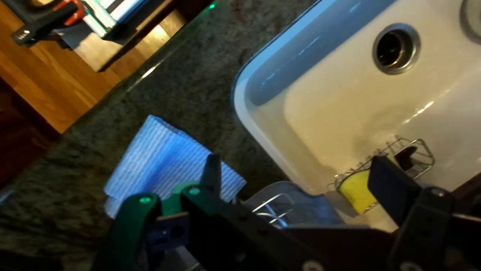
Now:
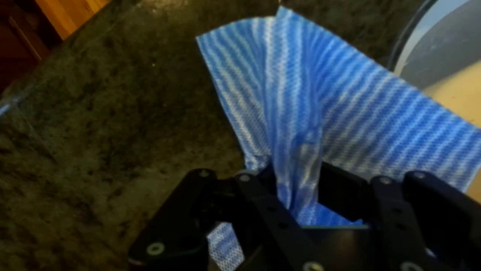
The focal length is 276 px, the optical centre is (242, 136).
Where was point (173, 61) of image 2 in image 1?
[153, 104]
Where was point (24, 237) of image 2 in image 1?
[87, 199]
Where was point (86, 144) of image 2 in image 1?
[117, 145]
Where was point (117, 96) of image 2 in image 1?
[130, 122]
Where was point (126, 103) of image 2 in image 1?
[135, 124]
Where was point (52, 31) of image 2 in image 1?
out of view
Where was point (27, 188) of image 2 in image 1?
[88, 172]
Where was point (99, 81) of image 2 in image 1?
[121, 117]
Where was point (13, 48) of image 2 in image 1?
out of view
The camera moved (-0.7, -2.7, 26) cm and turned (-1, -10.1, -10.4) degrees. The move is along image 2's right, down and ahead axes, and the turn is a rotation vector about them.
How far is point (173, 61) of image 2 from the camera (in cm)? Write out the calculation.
Match in image 1: (153, 104)
Lens distortion: small
With the camera's turn undone = (153, 104) rotated by (1, 10.1, 10.4) degrees = (211, 90)
Parallax in x = 211 - 173 = 38 px
Pixels from centre = 211 - 242 = -31 px
Depth = (focal length · move right - pixels from centre · move ahead) / parallax = (276 · (-0.7) - (-31) · 26) / 38 = (-193.2 - (-806)) / 38 = 612.8 / 38 = 16.1 cm
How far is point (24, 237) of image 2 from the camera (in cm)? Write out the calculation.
Match in image 1: (87, 199)
Lens distortion: small
With the camera's turn undone = (87, 199) rotated by (1, 10.1, 10.4) degrees = (138, 167)
Parallax in x = 138 - 24 = 114 px
Pixels from centre = 138 - 242 = -104 px
Depth = (focal length · move right - pixels from centre · move ahead) / parallax = (276 · (-0.7) - (-104) · 26) / 114 = (-193.2 - (-2704)) / 114 = 2510.8 / 114 = 22.0 cm
